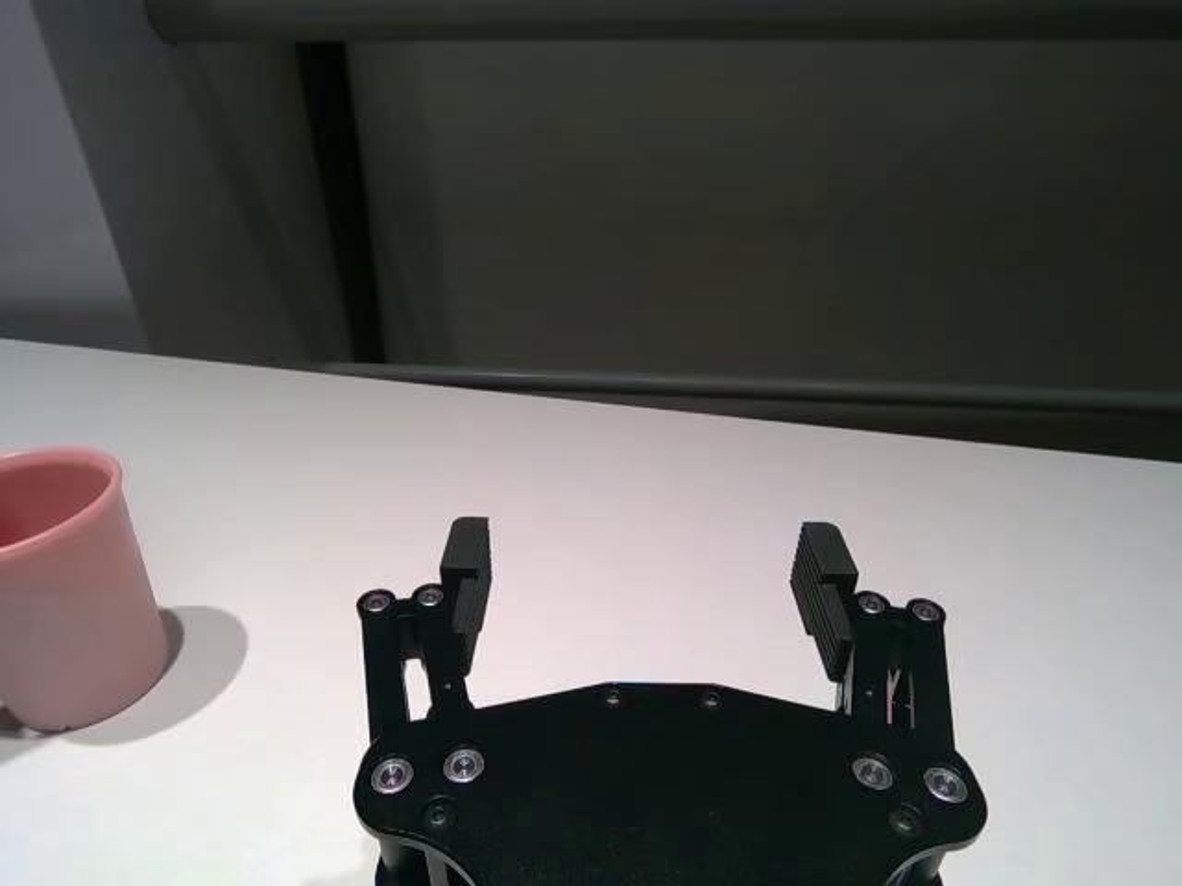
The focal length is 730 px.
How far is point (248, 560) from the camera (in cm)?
33.9
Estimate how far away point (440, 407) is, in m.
0.470
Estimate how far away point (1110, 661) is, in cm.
28.2
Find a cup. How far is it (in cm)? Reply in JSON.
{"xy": [56, 591], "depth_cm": 23.0}
